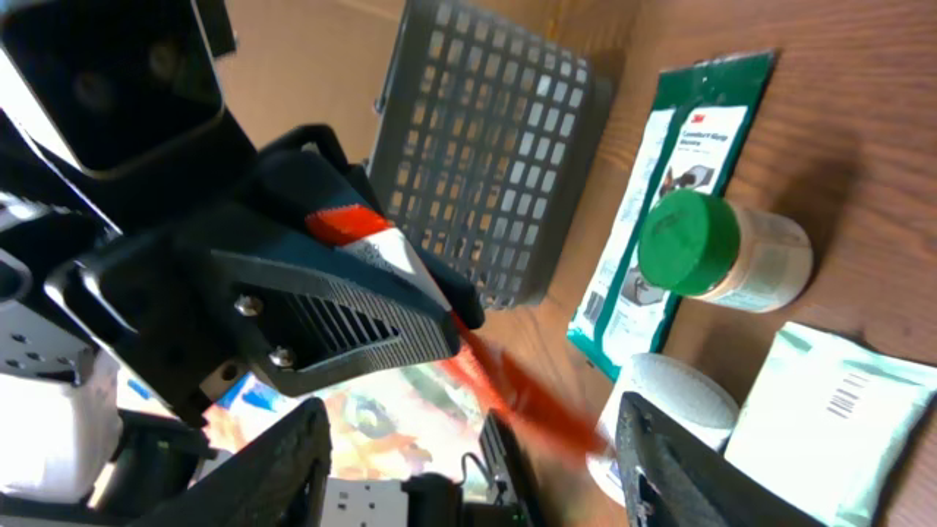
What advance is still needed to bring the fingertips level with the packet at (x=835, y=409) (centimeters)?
11.8 centimeters more.

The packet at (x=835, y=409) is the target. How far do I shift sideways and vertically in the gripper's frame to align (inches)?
Shift 7.5 inches to the right and 3.9 inches down.

